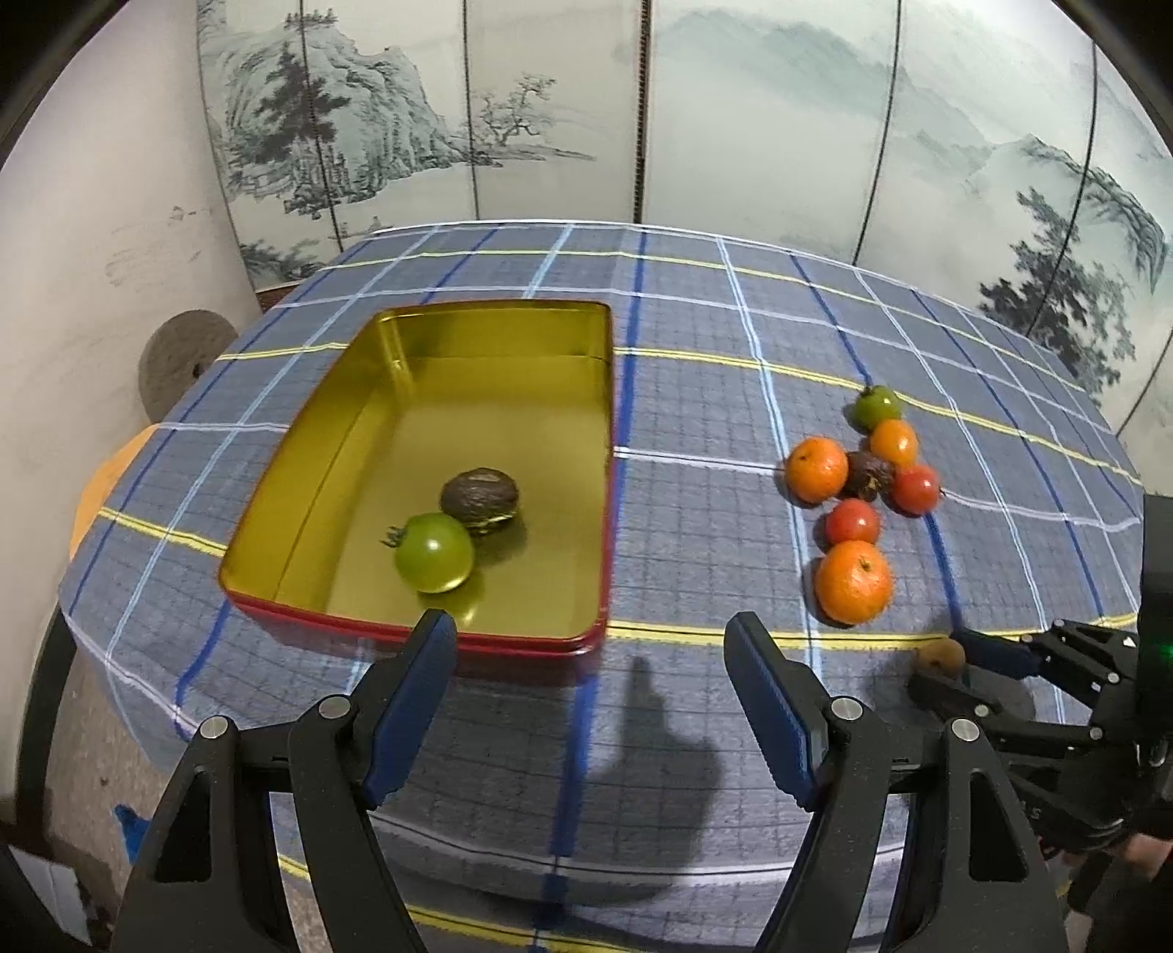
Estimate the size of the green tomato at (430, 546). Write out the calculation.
Physical size: about 3.7 cm
Endpoints: (415, 516), (452, 589)
Size in the image = sqrt((452 - 415)^2 + (589 - 516)^2) = 82 px
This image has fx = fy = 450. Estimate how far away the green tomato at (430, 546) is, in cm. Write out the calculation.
Depth = focal length * physical size / size in the image = 450 * 3.7 / 82 = 20.3 cm
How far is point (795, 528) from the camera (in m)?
0.231
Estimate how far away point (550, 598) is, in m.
0.205
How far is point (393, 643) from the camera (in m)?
0.149
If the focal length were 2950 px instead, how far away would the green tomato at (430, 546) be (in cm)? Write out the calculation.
Depth = focal length * physical size / size in the image = 2950 * 3.7 / 82 = 133.1 cm
